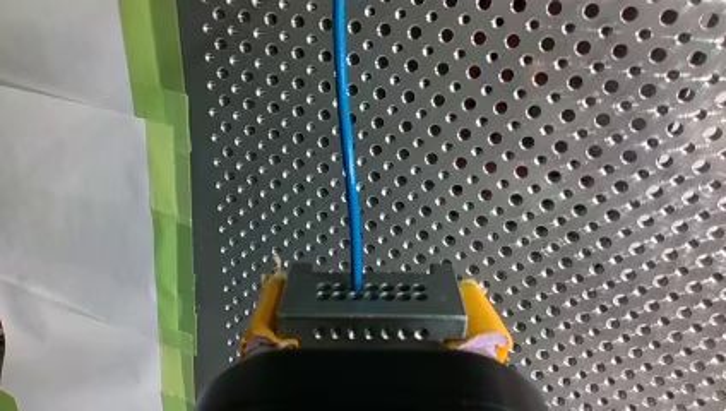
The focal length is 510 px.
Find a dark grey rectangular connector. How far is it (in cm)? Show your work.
Pixel: (404, 312)
Edges: (279, 305), (463, 305)
Apparent size = 463 - 279 = 184 px
True size ~ 4.0 cm
Distance from the camera = focal length * true size / apparent size = 510 * 4.0 / 184 = 11.1 cm
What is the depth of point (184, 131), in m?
0.41
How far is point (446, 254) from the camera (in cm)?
38.3
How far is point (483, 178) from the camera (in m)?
0.35
